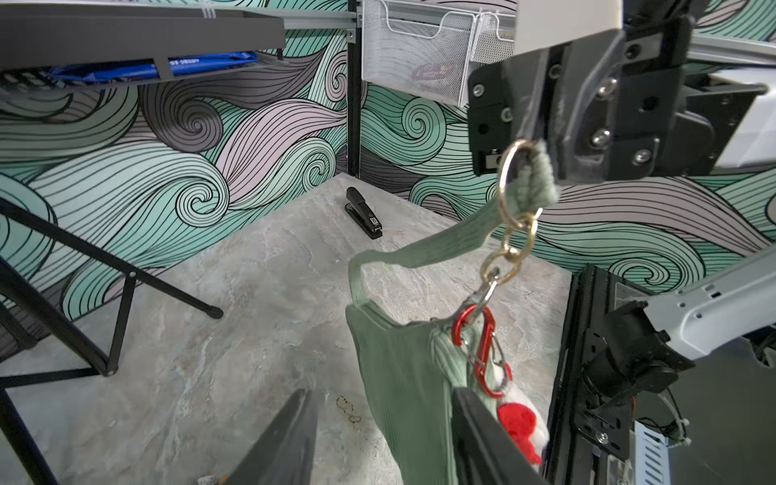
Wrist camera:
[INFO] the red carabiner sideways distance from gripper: Right by 5 centimeters.
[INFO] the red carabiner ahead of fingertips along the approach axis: 4 centimeters.
